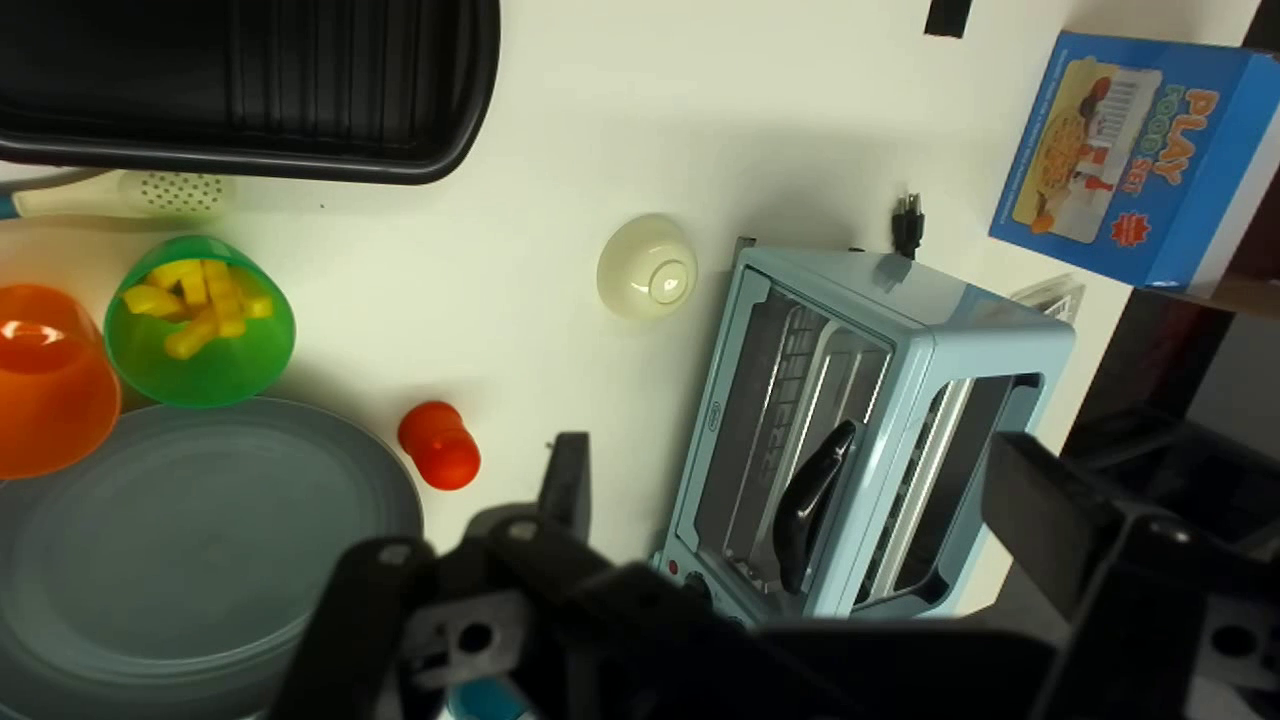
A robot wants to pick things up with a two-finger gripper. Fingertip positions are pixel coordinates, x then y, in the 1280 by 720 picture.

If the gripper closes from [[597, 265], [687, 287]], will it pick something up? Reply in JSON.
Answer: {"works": true}

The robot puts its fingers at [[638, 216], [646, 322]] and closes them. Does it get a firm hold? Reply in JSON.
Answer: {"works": true}

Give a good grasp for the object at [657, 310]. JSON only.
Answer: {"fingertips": [[635, 325], [657, 213]]}

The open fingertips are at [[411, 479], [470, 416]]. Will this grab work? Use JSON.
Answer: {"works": true}

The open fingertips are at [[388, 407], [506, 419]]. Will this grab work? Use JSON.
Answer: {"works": false, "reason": "slips"}

